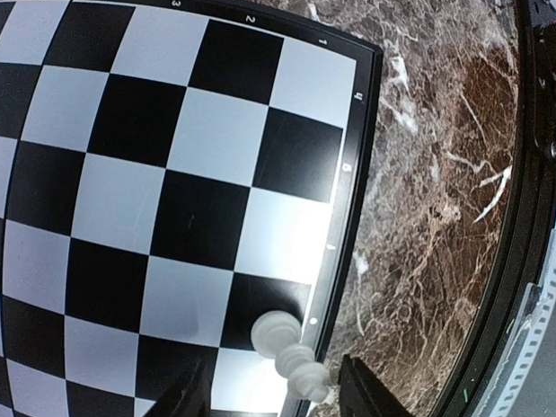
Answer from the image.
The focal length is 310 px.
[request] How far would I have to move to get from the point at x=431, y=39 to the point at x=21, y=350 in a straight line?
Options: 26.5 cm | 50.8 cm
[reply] 26.5 cm
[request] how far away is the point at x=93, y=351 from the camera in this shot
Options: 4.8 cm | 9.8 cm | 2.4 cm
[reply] 9.8 cm
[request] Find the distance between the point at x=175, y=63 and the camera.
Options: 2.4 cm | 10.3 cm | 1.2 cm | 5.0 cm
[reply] 10.3 cm
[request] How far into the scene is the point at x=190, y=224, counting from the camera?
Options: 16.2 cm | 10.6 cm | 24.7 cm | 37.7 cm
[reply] 10.6 cm
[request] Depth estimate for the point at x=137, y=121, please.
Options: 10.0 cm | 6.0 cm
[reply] 10.0 cm
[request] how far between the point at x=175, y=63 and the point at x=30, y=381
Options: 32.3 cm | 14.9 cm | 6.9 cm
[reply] 14.9 cm
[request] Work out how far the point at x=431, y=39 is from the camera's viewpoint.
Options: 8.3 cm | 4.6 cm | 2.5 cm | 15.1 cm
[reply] 15.1 cm
